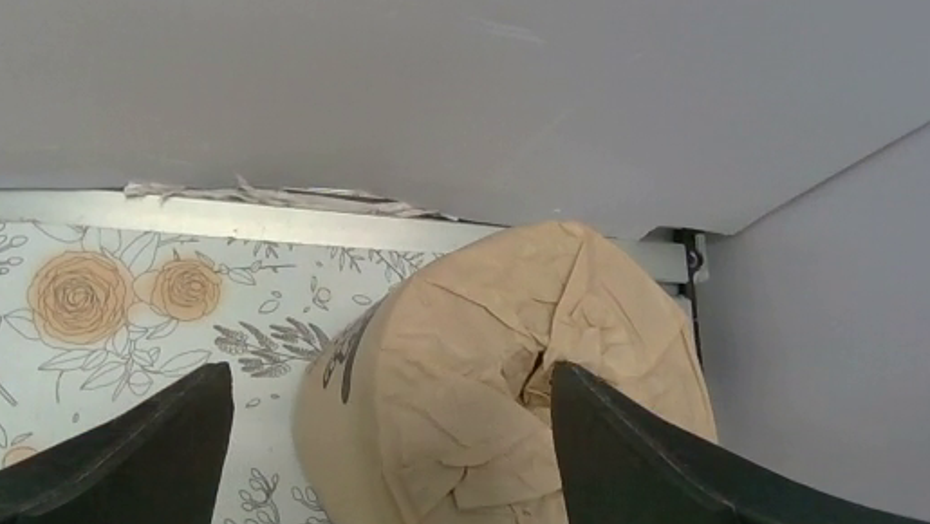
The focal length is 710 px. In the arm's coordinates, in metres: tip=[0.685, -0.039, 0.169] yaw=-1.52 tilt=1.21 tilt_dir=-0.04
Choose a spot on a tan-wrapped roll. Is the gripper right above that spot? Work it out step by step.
Tan-wrapped roll: pixel (421, 416)
Going straight down, the gripper lands at: (356, 409)
Offset right in the image ≈ 0.015 m
Offset up in the image ≈ -0.003 m
Image right, in the arm's axes = (cos(yaw), sin(yaw)) = (cos(-1.52), sin(-1.52)) = (0.051, -0.999)
Image up, in the arm's axes = (-sin(yaw), cos(yaw)) = (0.999, 0.051)
Move = offset right × image right + offset up × image up = 0.015 × (0.051, -0.999) + (-0.003) × (0.999, 0.051) = (-0.002, -0.015) m
Target = tip + move = (0.685, -0.039) + (-0.002, -0.015) = (0.683, -0.054) m
Distance to move = √((-0.002)² + (-0.015)²) = 0.015 m
Lined up (within 0.02 m)? 0.015 < 0.02, so yes
